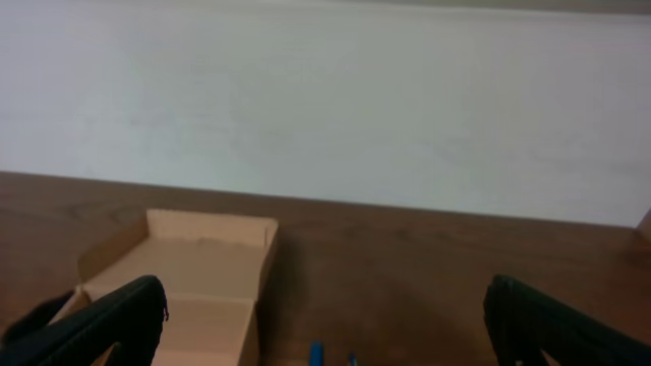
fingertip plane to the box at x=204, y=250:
11.7 inches
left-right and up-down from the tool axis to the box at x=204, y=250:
6.4 inches to the left, 7.9 inches down
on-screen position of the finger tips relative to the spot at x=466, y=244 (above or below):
below
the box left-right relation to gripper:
left
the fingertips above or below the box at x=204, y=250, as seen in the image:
below
